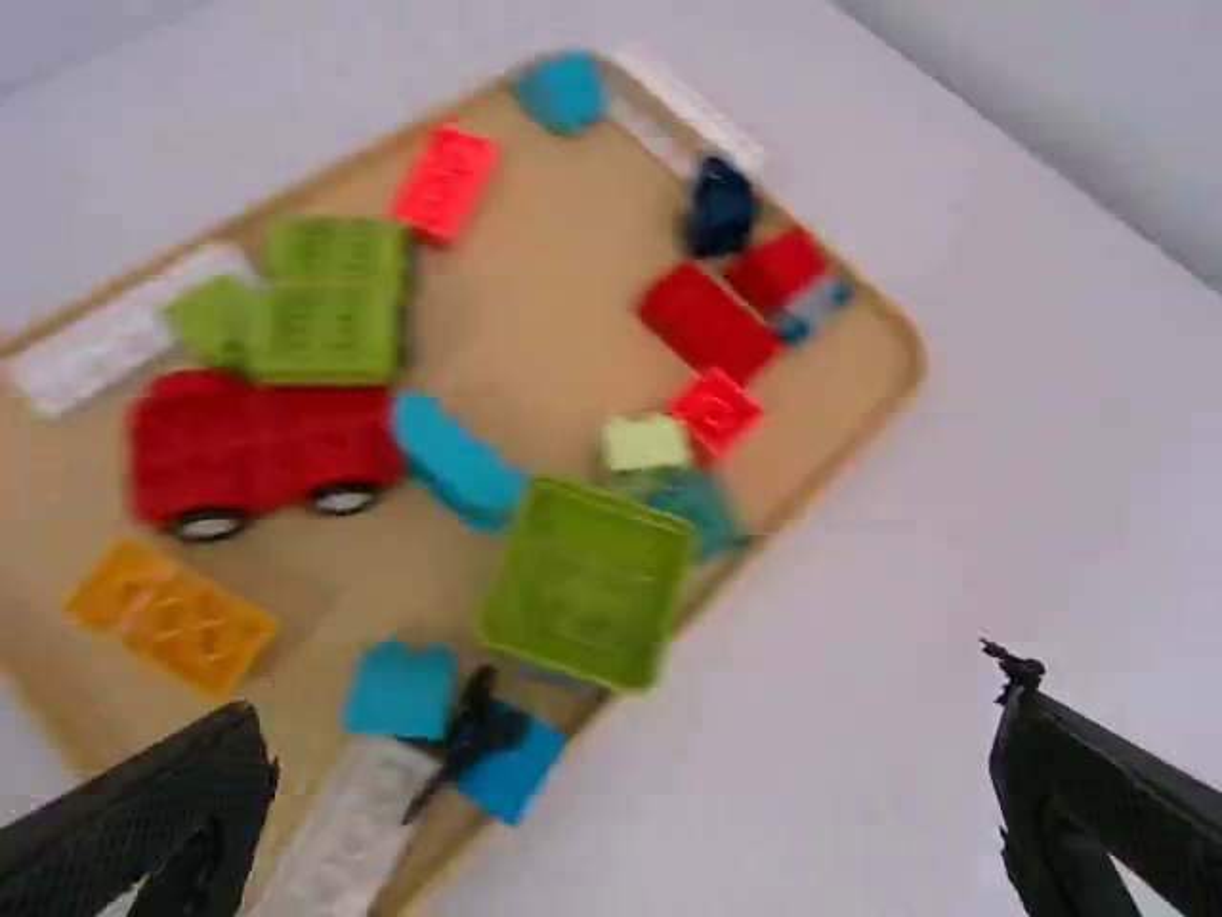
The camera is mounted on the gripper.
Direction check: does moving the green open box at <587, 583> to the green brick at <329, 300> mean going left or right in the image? left
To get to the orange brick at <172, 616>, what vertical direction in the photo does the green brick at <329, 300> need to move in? down
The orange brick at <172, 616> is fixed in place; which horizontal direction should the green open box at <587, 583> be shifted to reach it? left
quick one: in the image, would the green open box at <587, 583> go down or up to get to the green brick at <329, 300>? up
